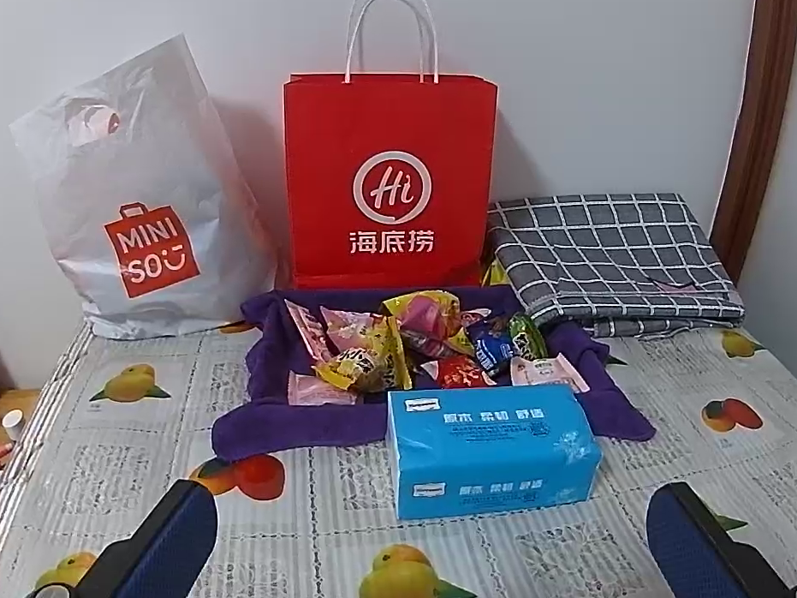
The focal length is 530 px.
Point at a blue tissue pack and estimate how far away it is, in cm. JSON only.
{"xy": [493, 462], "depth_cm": 36.4}
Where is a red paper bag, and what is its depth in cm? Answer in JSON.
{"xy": [390, 179], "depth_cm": 54.8}
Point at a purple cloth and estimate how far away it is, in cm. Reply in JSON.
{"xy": [288, 419], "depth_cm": 42.3}
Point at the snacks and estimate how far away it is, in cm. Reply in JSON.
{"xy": [428, 317], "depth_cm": 51.2}
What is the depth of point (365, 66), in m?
0.57
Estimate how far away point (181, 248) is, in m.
0.51
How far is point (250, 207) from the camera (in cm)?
55.6
